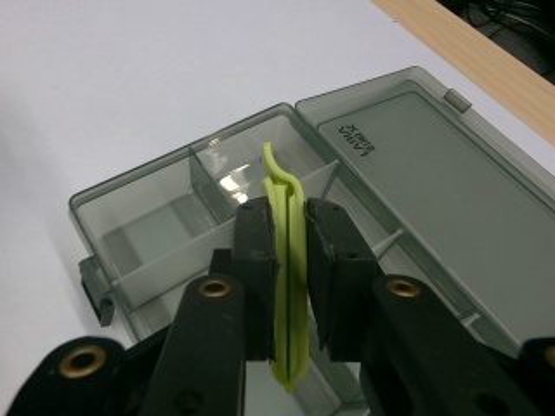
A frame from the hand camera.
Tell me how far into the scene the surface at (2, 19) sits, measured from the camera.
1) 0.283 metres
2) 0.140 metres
1
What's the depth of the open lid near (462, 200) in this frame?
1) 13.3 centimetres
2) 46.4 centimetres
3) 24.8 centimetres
3
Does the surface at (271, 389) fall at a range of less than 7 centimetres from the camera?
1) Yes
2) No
2
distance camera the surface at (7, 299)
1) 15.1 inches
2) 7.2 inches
2
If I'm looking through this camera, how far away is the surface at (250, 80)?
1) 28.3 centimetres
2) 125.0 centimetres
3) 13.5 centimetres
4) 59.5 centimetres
1
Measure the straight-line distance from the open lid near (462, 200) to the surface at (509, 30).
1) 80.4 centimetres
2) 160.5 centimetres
2
